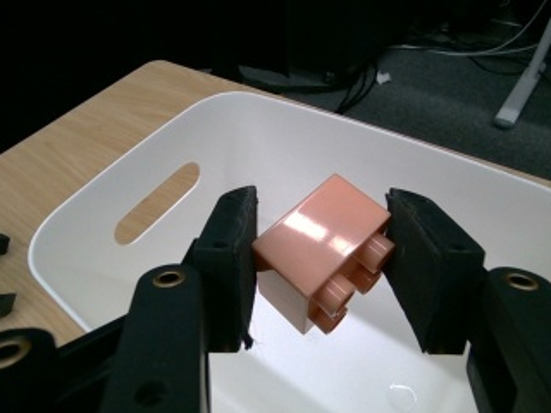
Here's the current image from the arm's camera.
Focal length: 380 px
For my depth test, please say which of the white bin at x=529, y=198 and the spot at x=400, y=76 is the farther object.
the spot at x=400, y=76

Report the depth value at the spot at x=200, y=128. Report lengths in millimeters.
approx. 284 millimeters

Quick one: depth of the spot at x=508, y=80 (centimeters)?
approx. 156.7 centimeters

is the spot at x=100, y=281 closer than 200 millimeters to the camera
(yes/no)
no

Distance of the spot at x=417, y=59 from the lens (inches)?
approx. 69.5 inches

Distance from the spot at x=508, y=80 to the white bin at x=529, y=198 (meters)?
approx. 1.718 meters

